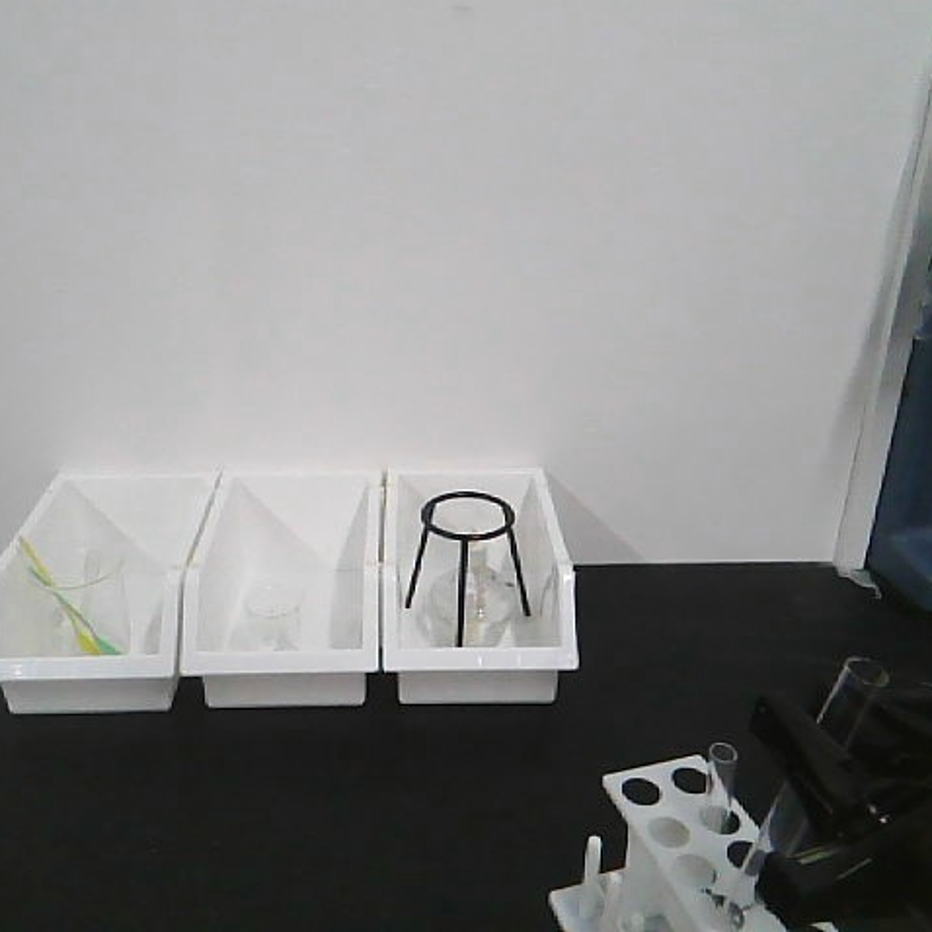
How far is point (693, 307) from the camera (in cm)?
87.8
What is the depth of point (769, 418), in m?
0.935
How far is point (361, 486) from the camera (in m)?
0.935
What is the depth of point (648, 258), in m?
0.861
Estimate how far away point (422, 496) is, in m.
0.938
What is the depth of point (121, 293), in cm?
86.2
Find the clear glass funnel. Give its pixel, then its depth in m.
(98, 609), 0.908 m
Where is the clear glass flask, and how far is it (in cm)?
(492, 605), 87.4 cm
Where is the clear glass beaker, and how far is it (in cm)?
(271, 607), 90.2 cm
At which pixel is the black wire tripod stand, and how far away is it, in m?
(465, 517), 0.945 m
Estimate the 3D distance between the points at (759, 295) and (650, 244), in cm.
11.7
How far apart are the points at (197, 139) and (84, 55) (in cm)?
10.8
